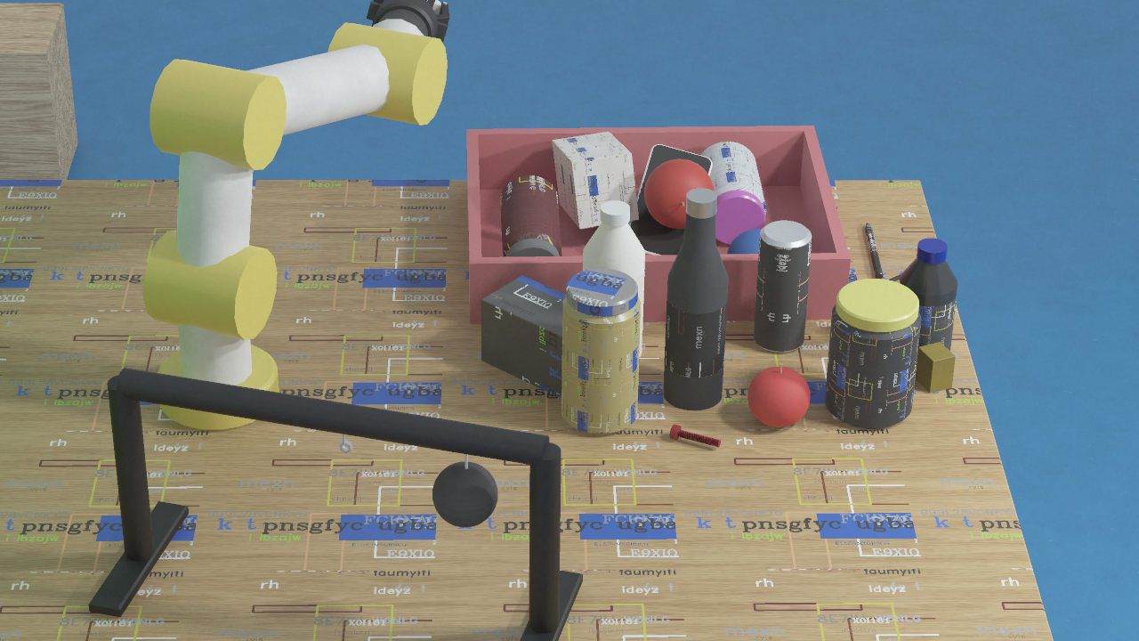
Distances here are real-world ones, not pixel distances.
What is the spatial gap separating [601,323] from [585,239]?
40.7cm

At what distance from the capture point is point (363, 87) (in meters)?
2.491

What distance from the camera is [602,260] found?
2.504 meters

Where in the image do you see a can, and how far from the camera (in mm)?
(782,286), 2543 mm

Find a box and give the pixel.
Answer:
[593, 176]

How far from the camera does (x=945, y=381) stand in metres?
2.532

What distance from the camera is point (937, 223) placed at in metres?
4.179

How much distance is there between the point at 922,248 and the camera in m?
2.510

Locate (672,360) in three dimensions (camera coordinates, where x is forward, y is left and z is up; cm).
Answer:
(248.1, -10.3, -4.0)

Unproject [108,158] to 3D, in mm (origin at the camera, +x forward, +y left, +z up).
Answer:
(4336, 805, 283)

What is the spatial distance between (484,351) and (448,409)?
9.5 cm

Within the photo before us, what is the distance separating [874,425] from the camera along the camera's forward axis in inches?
97.11

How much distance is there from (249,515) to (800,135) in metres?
0.861

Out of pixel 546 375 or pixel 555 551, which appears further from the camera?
pixel 546 375

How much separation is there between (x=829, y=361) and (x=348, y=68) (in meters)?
0.561

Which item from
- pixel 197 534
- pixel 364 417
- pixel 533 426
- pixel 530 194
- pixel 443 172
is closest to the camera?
pixel 364 417

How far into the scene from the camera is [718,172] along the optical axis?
9.115ft

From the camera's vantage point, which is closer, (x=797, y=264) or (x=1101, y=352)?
(x=797, y=264)

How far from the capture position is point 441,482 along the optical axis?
2.124 metres
